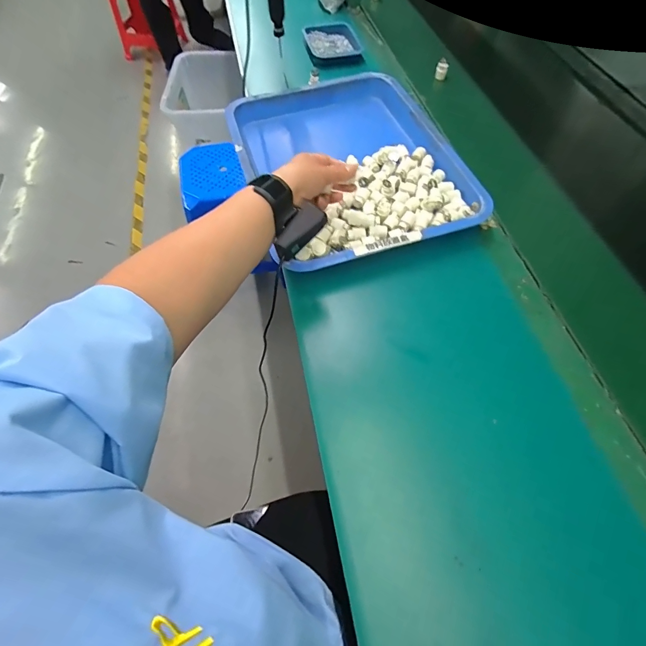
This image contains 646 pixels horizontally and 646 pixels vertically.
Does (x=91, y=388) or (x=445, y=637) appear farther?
(x=445, y=637)

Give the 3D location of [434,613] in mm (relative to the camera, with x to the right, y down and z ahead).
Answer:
(117, 305, 379)

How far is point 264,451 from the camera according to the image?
1.08 m

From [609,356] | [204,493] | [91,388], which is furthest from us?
[204,493]

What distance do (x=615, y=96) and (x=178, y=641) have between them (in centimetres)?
112.8

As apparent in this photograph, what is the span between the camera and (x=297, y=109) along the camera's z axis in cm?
70.6

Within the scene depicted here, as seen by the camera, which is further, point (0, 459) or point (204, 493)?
point (204, 493)

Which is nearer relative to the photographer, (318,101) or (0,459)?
(0,459)

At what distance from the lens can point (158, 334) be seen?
11.60 inches

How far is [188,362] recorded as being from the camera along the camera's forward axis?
124.0 centimetres

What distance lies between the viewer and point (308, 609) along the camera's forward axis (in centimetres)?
41.5

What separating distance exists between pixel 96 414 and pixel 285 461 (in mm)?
930

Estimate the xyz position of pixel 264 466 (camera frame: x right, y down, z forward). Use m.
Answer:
(-0.173, 0.421, 1.060)

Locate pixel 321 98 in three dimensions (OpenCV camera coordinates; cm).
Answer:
(-0.2, -44.5, 71.2)

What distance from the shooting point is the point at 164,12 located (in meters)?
2.04

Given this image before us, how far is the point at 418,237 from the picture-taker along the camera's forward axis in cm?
51.0

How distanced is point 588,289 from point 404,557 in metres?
0.53

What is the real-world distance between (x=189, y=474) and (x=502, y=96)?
1549mm

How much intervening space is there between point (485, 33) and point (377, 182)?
3.052ft

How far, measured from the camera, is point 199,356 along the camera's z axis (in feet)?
4.10

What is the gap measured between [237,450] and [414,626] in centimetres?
83.3

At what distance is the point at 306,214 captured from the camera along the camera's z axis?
16.41 inches

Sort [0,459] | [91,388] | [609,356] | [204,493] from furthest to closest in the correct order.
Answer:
1. [204,493]
2. [609,356]
3. [91,388]
4. [0,459]
